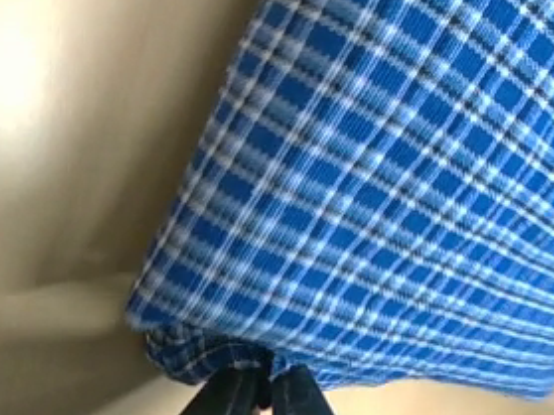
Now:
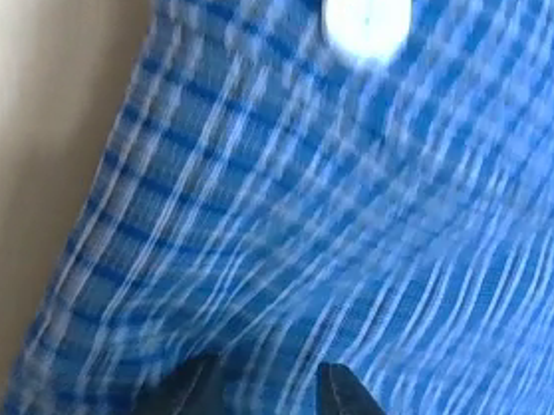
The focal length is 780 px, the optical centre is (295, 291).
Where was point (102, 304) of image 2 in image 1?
moved
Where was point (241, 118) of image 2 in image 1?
moved
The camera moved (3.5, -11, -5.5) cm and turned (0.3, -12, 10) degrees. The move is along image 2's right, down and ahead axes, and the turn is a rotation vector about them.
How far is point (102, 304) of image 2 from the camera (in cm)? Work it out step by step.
Same point in image 1: it moved, so can't triangulate
Depth ~ 12.6 cm
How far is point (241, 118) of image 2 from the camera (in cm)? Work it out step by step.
Same point in image 1: it moved, so can't triangulate
Depth ~ 11.9 cm
